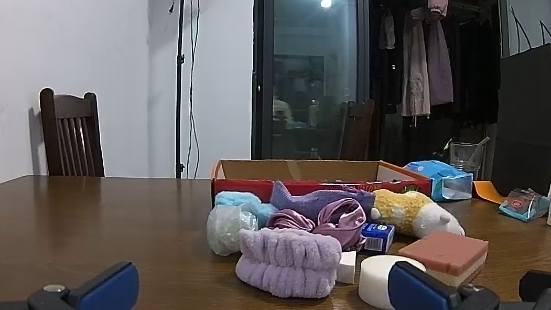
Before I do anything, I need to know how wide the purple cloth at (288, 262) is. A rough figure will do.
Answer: It's about 0.06 m across.
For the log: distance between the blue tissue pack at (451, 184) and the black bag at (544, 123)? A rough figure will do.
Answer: roughly 0.23 m
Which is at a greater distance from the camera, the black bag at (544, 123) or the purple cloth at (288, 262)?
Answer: The black bag is further.
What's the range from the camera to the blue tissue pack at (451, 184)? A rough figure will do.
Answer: It's 0.71 m away.
